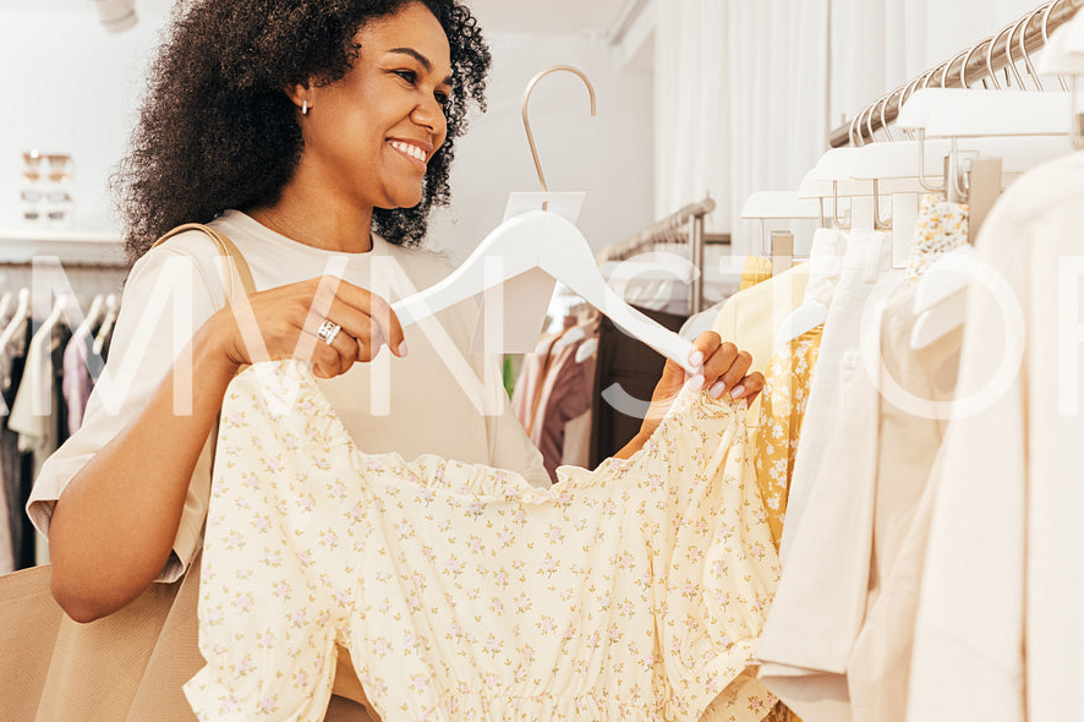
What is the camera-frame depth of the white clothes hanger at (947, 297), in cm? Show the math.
Edge pixels: (971, 248), (911, 348)
Physical span parallel to the image plane ≈ 7.8 cm
Apparent span = √((971 - 911)² + (348 - 248)²) = 117 px
Focal length ≈ 1210 px
Distance = focal length × physical span / apparent span = 1210 × 7.8 / 117 = 80.7 cm
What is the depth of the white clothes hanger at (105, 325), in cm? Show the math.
Edge pixels: (116, 294), (97, 354)
Physical span parallel to the image plane ≈ 21.9 cm
Apparent span = √((116 - 97)² + (354 - 294)²) = 63 px
Distance = focal length × physical span / apparent span = 1210 × 21.9 / 63 = 420.6 cm
